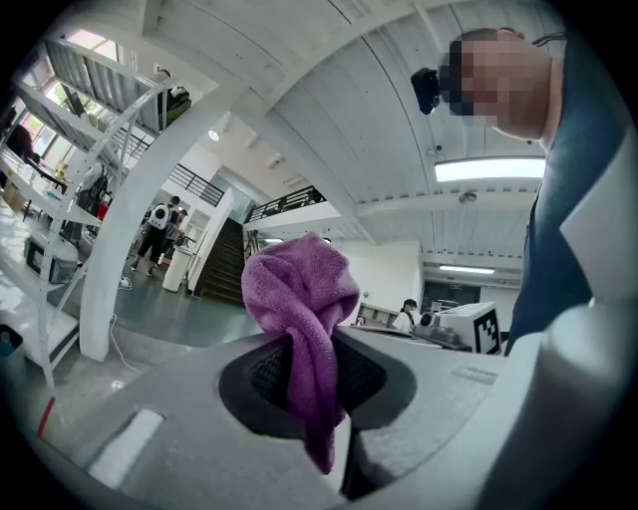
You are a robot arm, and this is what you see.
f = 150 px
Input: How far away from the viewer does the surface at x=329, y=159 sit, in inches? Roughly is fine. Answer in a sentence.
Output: Relative to the camera, the surface at x=329, y=159 sits at a depth of 74 inches.
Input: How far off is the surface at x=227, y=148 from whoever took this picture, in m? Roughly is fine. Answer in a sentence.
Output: Seen from the camera, the surface at x=227, y=148 lies at a depth of 5.62 meters.
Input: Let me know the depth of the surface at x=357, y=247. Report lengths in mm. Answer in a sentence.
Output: Seen from the camera, the surface at x=357, y=247 lies at a depth of 3796 millimeters.
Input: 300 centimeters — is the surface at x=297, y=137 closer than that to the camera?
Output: yes
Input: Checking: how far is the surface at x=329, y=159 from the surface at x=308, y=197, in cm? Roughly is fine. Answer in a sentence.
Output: The actual distance between the surface at x=329, y=159 and the surface at x=308, y=197 is close to 228 centimeters.
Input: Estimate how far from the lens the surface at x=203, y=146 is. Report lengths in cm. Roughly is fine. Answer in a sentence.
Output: Relative to the camera, the surface at x=203, y=146 sits at a depth of 500 centimeters.
